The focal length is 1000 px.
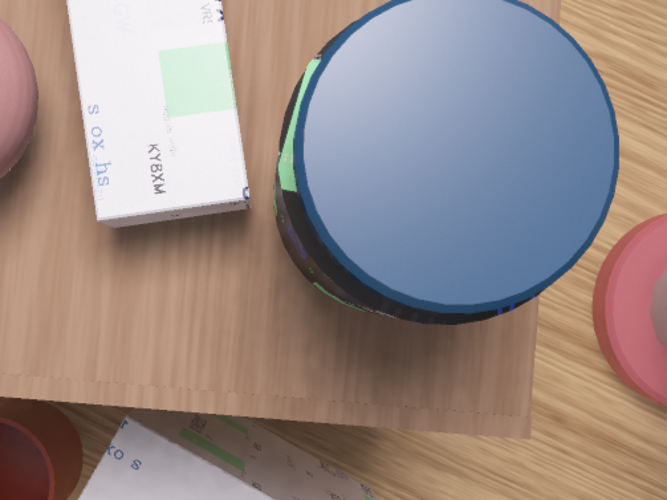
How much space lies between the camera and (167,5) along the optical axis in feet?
1.01

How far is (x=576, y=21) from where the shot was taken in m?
0.73

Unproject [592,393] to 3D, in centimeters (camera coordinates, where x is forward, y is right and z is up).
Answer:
(71.7, 18.4, -10.2)

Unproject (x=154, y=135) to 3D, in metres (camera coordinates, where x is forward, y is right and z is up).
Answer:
(0.307, -0.055, 0.035)

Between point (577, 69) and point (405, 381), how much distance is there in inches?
6.02

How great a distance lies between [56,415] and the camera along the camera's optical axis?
670mm

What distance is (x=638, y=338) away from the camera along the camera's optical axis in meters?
0.69

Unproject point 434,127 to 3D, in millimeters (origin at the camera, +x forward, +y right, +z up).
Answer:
(222, 22, 27)

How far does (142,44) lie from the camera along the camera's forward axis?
30.8 cm

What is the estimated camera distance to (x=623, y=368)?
2.255ft

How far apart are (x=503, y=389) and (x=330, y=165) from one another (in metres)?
0.16

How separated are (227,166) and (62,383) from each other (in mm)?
98

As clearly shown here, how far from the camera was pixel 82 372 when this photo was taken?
0.34m

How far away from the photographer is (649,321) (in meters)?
0.69

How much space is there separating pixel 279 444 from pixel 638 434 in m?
0.26

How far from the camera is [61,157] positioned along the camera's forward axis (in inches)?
13.47
